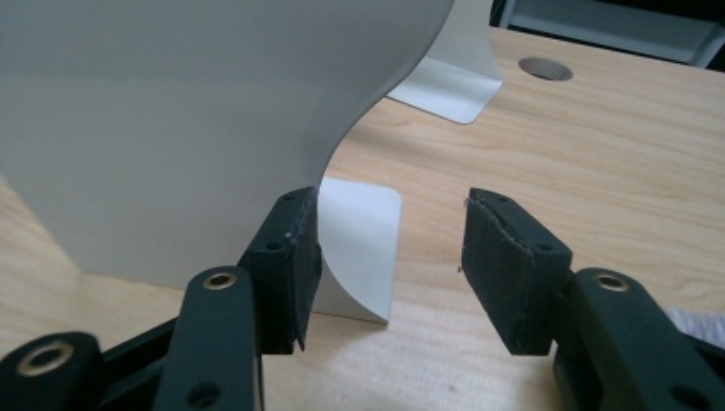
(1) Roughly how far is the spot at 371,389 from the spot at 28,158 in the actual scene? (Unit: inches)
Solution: Approximately 5.7 in
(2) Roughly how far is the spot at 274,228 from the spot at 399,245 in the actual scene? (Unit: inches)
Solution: Approximately 4.4 in
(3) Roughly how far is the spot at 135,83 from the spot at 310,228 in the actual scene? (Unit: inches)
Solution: Approximately 2.7 in
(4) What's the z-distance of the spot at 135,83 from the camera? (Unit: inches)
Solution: Approximately 4.2 in
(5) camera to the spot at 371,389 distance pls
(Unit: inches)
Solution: Approximately 5.4 in
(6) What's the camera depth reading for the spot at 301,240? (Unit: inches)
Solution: Approximately 3.2 in
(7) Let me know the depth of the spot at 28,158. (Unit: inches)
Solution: Approximately 4.9 in
